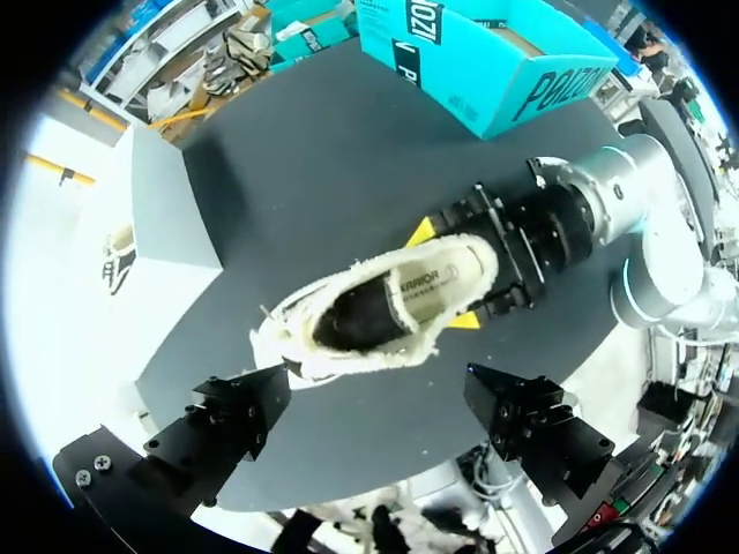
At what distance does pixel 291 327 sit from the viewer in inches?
7.58

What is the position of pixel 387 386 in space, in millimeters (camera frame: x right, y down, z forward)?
(13, 116, 261)

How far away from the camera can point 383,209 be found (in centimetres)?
27.0

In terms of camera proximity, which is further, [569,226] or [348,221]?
[348,221]

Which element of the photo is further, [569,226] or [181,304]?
[181,304]

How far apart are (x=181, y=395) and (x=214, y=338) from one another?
152mm

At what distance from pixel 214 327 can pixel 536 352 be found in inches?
16.74

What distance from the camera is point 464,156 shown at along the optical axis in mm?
266

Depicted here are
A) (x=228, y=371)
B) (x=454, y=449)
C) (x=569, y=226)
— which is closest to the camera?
(x=569, y=226)

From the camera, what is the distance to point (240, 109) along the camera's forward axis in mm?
297

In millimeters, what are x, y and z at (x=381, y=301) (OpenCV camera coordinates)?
(4, 14, 190)

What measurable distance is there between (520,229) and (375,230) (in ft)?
0.505

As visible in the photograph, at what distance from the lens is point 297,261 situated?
27.5 centimetres

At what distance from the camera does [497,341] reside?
0.833 feet

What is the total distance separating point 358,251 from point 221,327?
0.698 ft

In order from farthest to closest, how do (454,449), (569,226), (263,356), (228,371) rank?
(228,371) → (454,449) → (263,356) → (569,226)

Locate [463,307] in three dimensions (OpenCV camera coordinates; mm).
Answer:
(77, 21, 206)

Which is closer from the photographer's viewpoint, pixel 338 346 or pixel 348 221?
pixel 338 346

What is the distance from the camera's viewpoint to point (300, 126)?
0.935ft

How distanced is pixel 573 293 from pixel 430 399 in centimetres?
23.4

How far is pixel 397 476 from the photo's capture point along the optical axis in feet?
0.839

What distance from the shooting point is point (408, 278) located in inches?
9.61

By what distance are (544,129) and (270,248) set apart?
444 mm
